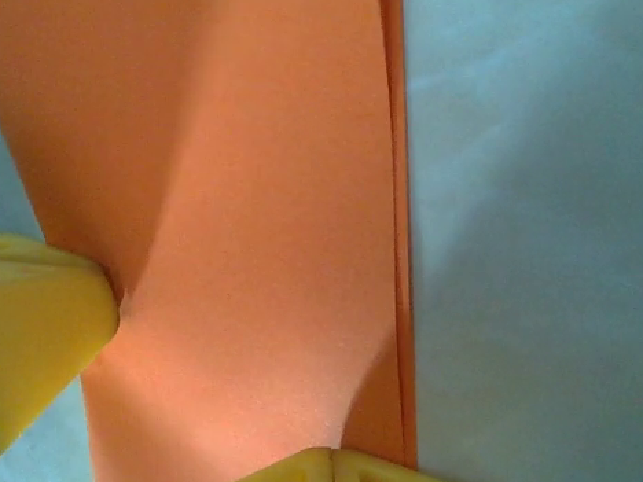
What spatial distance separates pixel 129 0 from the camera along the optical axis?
93 mm

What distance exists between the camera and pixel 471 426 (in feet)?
0.23

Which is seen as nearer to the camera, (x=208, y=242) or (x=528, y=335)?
(x=528, y=335)

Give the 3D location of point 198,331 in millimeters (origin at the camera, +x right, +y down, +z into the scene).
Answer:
(-24, 18, 105)

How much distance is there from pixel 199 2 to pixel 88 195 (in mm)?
52

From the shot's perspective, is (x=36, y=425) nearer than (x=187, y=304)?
No

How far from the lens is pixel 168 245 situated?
0.10 meters

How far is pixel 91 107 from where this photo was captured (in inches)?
4.24

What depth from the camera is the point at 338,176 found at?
0.08 m

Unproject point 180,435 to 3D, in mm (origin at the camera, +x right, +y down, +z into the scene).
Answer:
(-31, 44, 119)

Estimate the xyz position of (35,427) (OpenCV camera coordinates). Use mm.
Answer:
(-94, 61, 175)

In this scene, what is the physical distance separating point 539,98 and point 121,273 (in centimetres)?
9.2

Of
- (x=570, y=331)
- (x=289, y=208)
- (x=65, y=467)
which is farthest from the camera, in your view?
(x=65, y=467)

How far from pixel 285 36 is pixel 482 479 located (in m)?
0.07

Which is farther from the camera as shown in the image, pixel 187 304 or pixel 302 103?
pixel 187 304

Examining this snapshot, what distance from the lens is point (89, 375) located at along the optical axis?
0.456 ft

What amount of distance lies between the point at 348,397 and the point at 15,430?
0.06 meters

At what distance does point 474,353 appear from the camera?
69 mm

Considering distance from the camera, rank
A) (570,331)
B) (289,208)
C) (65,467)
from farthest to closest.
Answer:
(65,467) > (289,208) > (570,331)

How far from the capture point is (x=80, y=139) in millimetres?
113

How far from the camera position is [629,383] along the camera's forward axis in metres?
0.06

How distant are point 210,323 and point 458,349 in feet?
0.17
